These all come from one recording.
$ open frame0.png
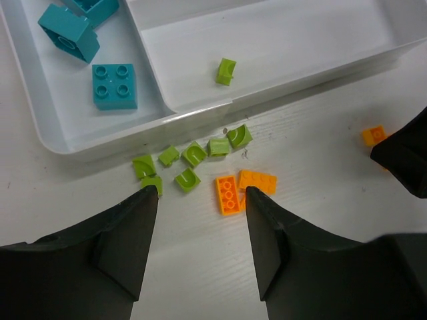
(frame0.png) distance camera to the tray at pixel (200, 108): 0.188 m
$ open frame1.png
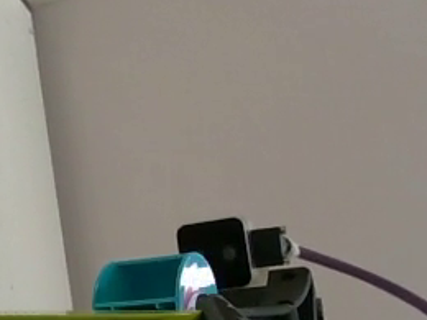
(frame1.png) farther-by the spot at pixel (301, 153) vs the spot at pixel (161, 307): 0.610 m
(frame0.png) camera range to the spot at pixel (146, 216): 0.127 m
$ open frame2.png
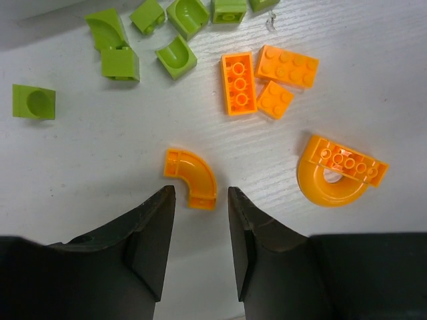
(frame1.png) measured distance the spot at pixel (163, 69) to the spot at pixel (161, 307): 0.683 m
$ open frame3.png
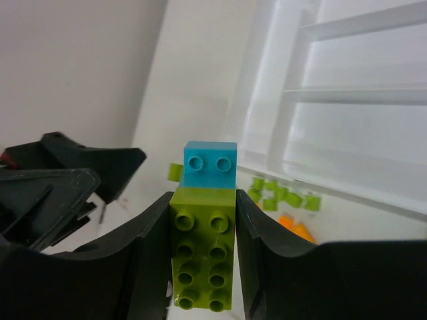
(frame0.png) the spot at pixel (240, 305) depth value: 0.216 m
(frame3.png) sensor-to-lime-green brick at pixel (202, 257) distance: 0.130 m
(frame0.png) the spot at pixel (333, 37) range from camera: 0.263 m
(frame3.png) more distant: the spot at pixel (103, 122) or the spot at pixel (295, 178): the spot at pixel (103, 122)
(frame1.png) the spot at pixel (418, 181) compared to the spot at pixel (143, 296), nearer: the spot at pixel (143, 296)
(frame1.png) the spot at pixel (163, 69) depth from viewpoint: 0.866 m
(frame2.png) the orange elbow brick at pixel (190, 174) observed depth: 0.151 m
